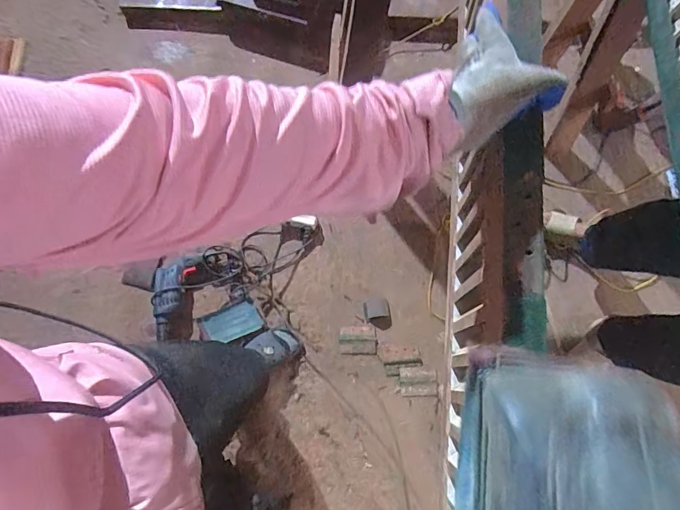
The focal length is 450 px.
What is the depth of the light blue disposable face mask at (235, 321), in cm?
129.1
